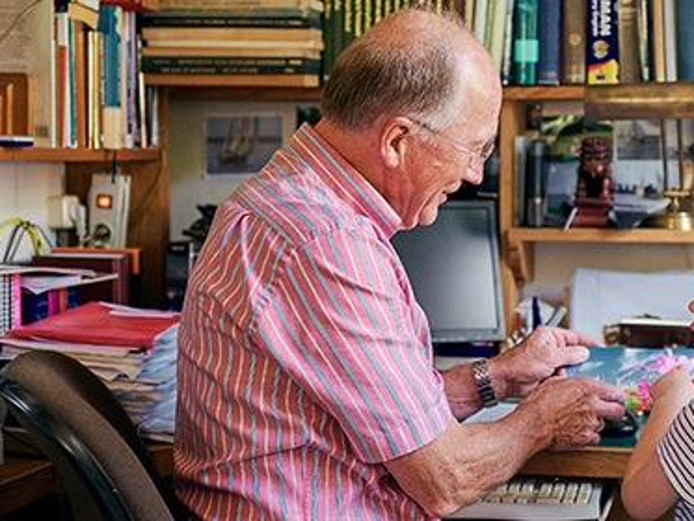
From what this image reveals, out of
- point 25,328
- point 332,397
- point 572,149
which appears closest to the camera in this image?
point 332,397

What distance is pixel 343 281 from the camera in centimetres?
170

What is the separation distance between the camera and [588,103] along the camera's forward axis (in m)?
2.95

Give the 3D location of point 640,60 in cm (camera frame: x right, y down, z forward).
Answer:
(58, -40, 292)

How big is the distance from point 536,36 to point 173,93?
0.85 metres

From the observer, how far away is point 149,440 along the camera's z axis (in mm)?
2481

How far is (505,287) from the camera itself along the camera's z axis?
3.13 m

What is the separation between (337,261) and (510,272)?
1453 millimetres

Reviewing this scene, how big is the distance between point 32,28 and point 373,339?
129 cm

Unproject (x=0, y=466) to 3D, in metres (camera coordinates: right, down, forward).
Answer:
(-0.51, 0.30, 2.25)

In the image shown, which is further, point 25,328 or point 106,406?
point 25,328

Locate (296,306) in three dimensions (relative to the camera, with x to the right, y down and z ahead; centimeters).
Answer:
(-6, 5, 170)

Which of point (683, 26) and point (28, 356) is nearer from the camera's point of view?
point (28, 356)

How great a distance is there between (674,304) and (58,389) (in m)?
1.71

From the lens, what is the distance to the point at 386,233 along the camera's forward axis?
6.18 ft

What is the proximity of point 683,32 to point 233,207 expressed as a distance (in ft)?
4.60

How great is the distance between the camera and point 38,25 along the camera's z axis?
108 inches

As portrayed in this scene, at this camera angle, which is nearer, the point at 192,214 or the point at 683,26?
the point at 683,26

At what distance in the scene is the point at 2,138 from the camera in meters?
2.56

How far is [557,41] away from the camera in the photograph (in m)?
2.98

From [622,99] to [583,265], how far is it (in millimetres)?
443

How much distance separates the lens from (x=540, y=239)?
3.03 meters

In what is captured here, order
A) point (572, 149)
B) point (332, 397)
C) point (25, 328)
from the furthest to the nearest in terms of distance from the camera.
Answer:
point (572, 149), point (25, 328), point (332, 397)
